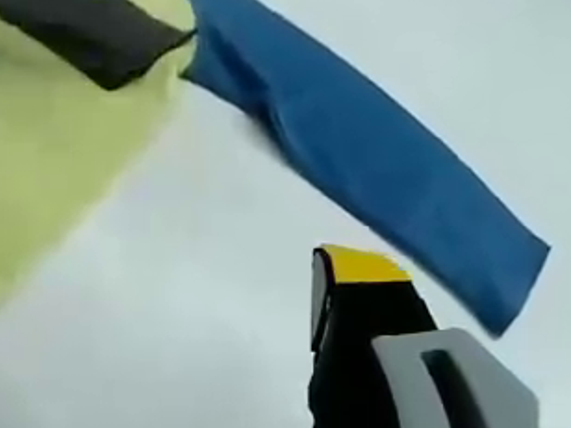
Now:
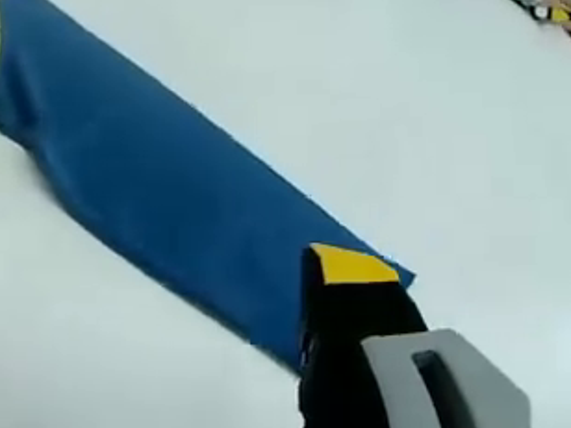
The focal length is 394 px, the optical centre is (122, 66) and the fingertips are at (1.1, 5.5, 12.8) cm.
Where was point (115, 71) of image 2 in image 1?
[314, 52]
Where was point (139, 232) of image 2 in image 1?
[363, 193]
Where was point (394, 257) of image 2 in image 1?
[536, 232]
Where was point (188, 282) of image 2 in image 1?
[406, 240]
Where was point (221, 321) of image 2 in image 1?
[432, 275]
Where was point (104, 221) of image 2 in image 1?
[332, 181]
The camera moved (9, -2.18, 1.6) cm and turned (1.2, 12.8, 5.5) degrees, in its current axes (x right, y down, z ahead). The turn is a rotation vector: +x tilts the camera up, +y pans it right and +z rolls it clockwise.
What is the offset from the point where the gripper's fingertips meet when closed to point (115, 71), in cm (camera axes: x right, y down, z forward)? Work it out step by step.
Match in image 1: (314, 52)
Lens distortion: too large to triangulate
Estimated depth ≈ 31.0 cm
Right of the camera = (x - centre x) × depth / focal length = (115 - 122) × 31.0 / 394 = -0.6 cm
Down from the camera = (y - centre y) × depth / focal length = (71 - 66) × 31.0 / 394 = 0.4 cm
Offset = (right, down, depth) - fingertips = (-0.6, 0.4, 31.0) - (1.1, 5.5, 12.8) = (-1.7, -5.1, 18.2) cm
Is that point where the fingertips would close? no
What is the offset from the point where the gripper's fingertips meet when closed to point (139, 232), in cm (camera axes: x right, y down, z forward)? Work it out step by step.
Match in image 1: (363, 193)
Lens distortion: too large to triangulate
Estimated depth ≈ 19.3 cm
Right of the camera ≈ 0.9 cm
Down from the camera ≈ 8.7 cm
Offset = (right, down, depth) - fingertips = (0.9, 8.7, 19.3) - (1.1, 5.5, 12.8) = (-0.2, 3.2, 6.5) cm
Is that point where the fingertips would close? no
